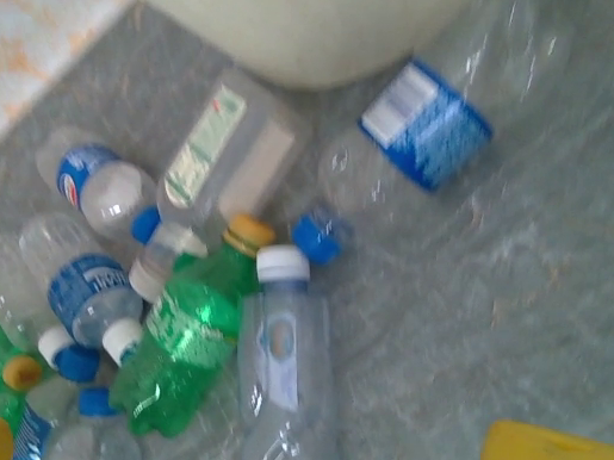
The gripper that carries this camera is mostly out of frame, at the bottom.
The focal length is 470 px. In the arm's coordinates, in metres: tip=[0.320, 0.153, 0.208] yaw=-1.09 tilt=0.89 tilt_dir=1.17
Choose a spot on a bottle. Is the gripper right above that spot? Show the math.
Bottle: at (94, 459)
Spot straight below the gripper: (472, 389)
Error right in the picture ≈ -0.254 m
Error up in the picture ≈ -0.057 m
Picture right, in the arm's axes = (cos(yaw), sin(yaw)) = (cos(-1.09), sin(-1.09)) = (0.462, -0.887)
Picture up, in the arm's axes = (-sin(yaw), cos(yaw)) = (0.887, 0.462)
Move = error right * picture right + error up * picture up = -0.254 * (0.462, -0.887) + (-0.057) * (0.887, 0.462) = (-0.168, 0.199) m
Target = tip + move = (0.320, 0.153) + (-0.168, 0.199) = (0.152, 0.352) m
Distance to move = sqrt((-0.168)^2 + 0.199^2) = 0.260 m
Lined up (within 0.02 m)? 0.260 >= 0.02, so no
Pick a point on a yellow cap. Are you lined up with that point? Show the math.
Yellow cap: at (248, 235)
Spot straight below the gripper: (472, 389)
Error right in the picture ≈ -0.109 m
Error up in the picture ≈ 0.091 m
Picture right, in the arm's axes = (cos(yaw), sin(yaw)) = (cos(-1.09), sin(-1.09)) = (0.462, -0.887)
Picture up, in the arm's axes = (-sin(yaw), cos(yaw)) = (0.887, 0.462)
Move = error right * picture right + error up * picture up = -0.109 * (0.462, -0.887) + 0.091 * (0.887, 0.462) = (0.030, 0.139) m
Target = tip + move = (0.320, 0.153) + (0.030, 0.139) = (0.350, 0.292) m
Distance to move = sqrt(0.030^2 + 0.139^2) = 0.142 m
Lined up (within 0.02 m)? 0.142 >= 0.02, so no
